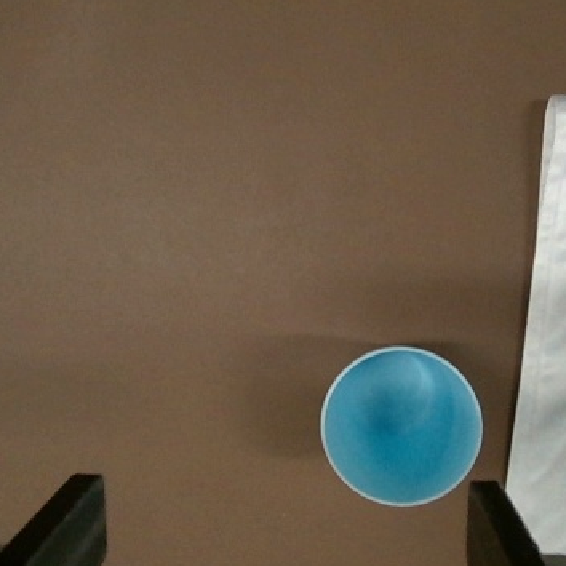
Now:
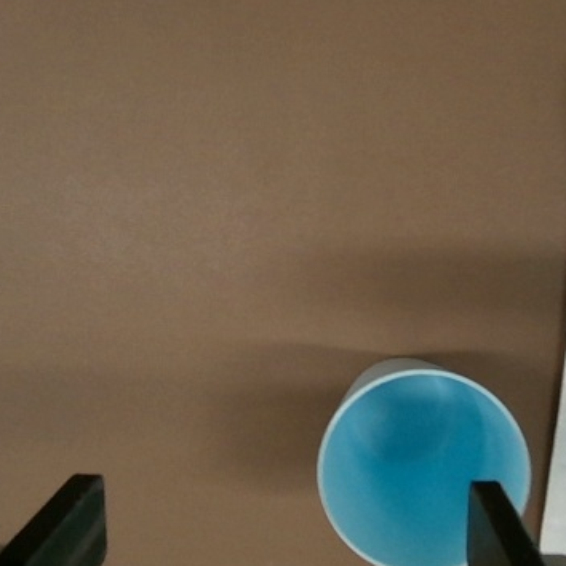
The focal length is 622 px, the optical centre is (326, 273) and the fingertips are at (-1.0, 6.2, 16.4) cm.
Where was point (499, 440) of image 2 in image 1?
[463, 405]
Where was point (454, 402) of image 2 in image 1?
[430, 376]
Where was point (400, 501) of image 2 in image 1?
[387, 452]
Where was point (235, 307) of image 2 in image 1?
[256, 304]
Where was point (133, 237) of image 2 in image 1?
[174, 248]
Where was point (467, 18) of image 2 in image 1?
[443, 73]
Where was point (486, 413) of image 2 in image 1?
[454, 385]
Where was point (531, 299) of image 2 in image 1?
[496, 299]
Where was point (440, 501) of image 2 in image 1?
[418, 453]
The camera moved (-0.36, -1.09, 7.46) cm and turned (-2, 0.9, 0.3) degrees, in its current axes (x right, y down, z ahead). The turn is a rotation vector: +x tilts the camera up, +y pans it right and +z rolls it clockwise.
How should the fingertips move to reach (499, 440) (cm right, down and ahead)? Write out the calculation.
Same point in image 1: (463, 405)
Lens distortion: small
Corrected for the turn = (463, 405) rotated by (2, -0.9, -0.3) degrees = (453, 381)
Shift in y = 381 - 440 = -59 px
Pixels from centre = 381 - 273 = 108 px
Depth = (focal length · move down - pixels from centre · move ahead) / shift = (622 · (-1.09) - 108 · 7.46) / (-59) = (-677.98 - 805.68) / (-59) = -1483.66 / (-59) = 25.1 cm
Right of the camera = (x - centre x) · depth / focal length = (499 - 326) · 25.1 / 622 = 7.0 cm
Down from the camera = (y - centre y) · depth / focal length = (440 - 273) · 25.1 / 622 = 6.7 cm
Offset = (right, down, depth) - fingertips = (7.0, 6.7, 25.1) - (-1.0, 6.2, 16.4) = (8.0, 0.5, 8.7) cm
Is that point where the fingertips would close? no
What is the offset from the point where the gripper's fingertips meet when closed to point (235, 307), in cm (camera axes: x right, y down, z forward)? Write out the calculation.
Same point in image 1: (256, 304)
Lens distortion: small
Corrected for the turn = (256, 304) rotated by (2, -0.9, -0.3) degrees = (246, 283)
Shift in y = 283 - 307 = -24 px
Pixels from centre = 283 - 273 = 10 px
Depth = (focal length · move down - pixels from centre · move ahead) / shift = (622 · (-1.09) - 10 · 7.46) / (-24) = (-677.98 - 74.6) / (-24) = -752.58 / (-24) = 31.4 cm
Right of the camera = (x - centre x) · depth / focal length = (235 - 326) · 31.4 / 622 = -4.6 cm
Down from the camera = (y - centre y) · depth / focal length = (307 - 273) · 31.4 / 622 = 1.7 cm
Offset = (right, down, depth) - fingertips = (-4.6, 1.7, 31.4) - (-1.0, 6.2, 16.4) = (-3.6, -4.5, 15.0) cm
Is that point where the fingertips would close? no
